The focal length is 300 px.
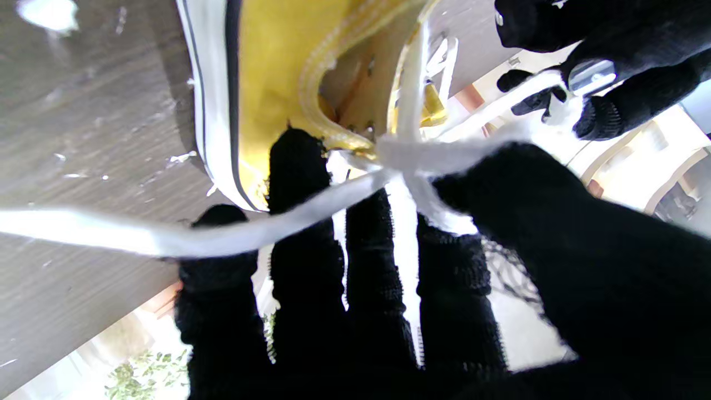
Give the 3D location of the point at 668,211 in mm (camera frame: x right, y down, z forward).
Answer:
(791, 15, 747)

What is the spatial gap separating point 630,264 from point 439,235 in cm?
6.1

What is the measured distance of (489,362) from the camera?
10.0 cm

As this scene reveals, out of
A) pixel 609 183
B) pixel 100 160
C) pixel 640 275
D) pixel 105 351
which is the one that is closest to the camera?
pixel 640 275

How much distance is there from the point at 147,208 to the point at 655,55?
0.266 metres

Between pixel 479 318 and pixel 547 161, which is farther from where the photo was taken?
pixel 479 318

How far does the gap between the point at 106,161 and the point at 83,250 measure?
0.314ft

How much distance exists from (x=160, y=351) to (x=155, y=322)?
1.53 inches

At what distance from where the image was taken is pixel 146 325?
1.333 ft

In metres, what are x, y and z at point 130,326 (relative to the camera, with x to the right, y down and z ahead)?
(-0.295, 0.161, 0.398)

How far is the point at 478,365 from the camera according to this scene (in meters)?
0.099

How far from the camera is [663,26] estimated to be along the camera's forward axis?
10.7 cm

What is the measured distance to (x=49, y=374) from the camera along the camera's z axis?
0.360 meters

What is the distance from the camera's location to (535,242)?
5.7 cm

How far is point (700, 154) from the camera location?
0.760m

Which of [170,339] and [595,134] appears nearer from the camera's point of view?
[595,134]

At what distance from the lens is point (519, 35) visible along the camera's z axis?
0.470 feet

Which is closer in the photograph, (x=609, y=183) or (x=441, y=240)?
(x=441, y=240)

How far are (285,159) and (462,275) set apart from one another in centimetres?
7.2

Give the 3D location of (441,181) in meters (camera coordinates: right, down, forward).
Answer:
(0.025, -0.007, 0.087)

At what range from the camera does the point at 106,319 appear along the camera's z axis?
0.355 meters

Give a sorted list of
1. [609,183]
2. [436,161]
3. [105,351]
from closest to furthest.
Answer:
1. [436,161]
2. [105,351]
3. [609,183]

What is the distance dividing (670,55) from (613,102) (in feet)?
0.158
